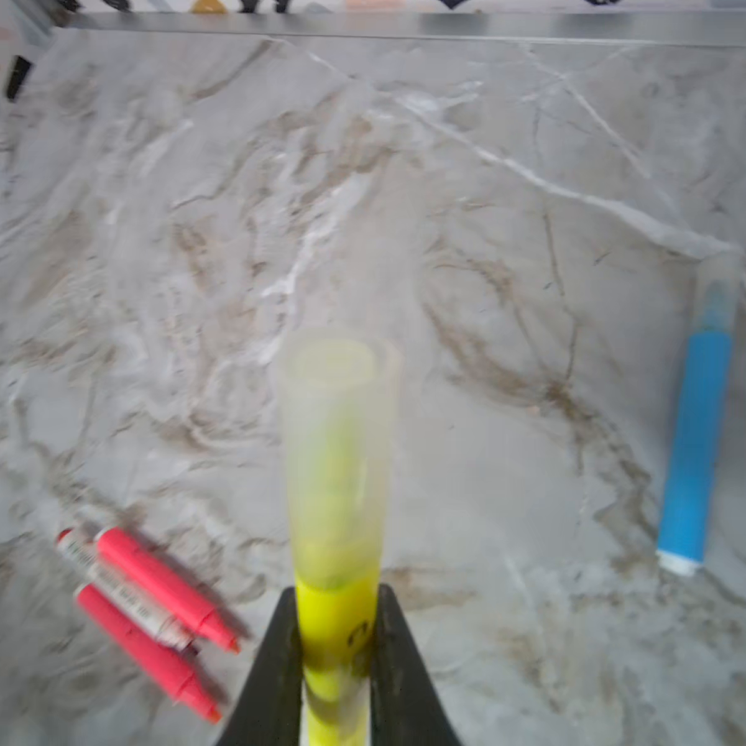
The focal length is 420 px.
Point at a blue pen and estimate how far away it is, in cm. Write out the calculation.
Position in the image: (717, 286)
Endpoints: (677, 573), (721, 253)
Size in the image = √((721 − 677)² + (573 − 253)²) = 323 px
Real size ≈ 13.6 cm
Distance from the camera = focal length × real size / size in the image = 420 × 13.6 / 323 = 17.7 cm
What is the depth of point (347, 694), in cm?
7.8
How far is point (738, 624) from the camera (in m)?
0.169
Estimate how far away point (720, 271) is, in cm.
19.2
